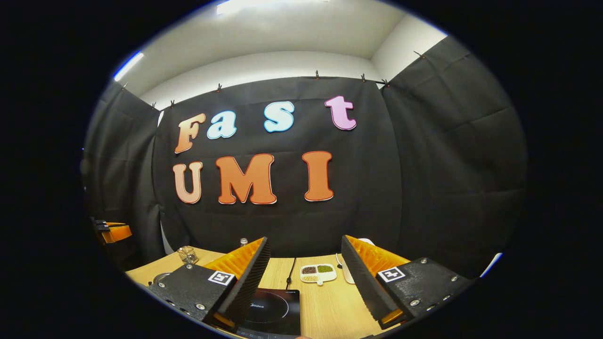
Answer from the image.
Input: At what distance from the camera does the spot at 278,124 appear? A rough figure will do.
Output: Approx. 0.87 m.
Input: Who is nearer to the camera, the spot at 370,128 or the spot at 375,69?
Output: The spot at 370,128.
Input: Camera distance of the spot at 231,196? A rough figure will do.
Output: Approx. 0.78 m.
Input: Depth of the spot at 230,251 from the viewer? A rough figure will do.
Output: Approx. 0.76 m.
